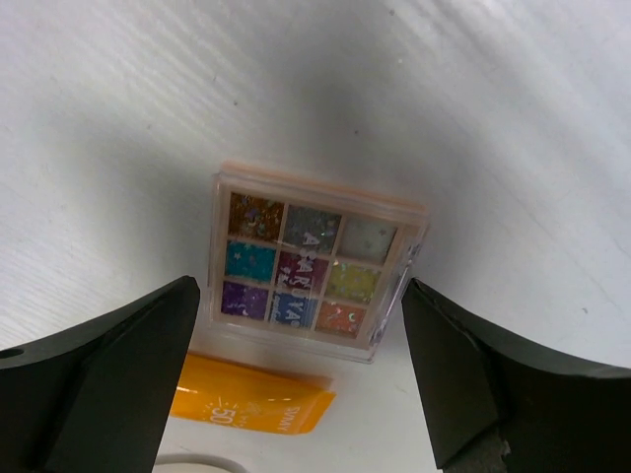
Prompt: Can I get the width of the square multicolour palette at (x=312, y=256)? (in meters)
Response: It's about 0.072 m across.

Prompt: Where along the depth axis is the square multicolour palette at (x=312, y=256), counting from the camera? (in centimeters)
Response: It's 14.1 cm away.

